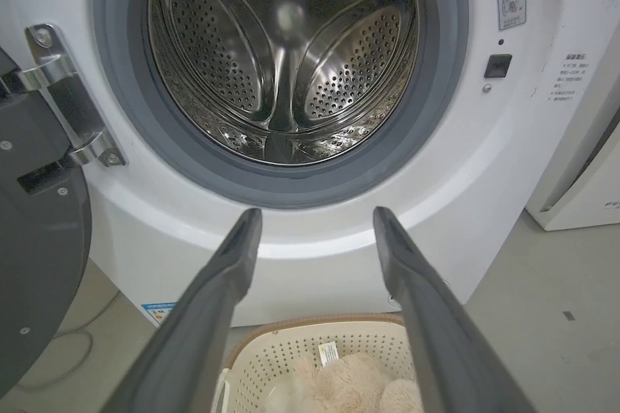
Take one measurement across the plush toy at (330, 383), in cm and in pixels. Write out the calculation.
Real size ≈ 12.3 cm
Edge pixels: (299, 383), (386, 383)
Size in pixels = 386 - 299 = 87 px
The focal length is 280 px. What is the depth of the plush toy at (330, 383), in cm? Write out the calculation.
Depth = focal length × real size / size in pixels = 280 × 12.3 / 87 = 39.6 cm
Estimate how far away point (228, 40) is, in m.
0.584
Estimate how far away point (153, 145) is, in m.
0.303
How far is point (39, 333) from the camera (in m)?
0.285
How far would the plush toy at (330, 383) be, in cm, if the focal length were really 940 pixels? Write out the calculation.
Depth = focal length × real size / size in pixels = 940 × 12.3 / 87 = 132.9 cm
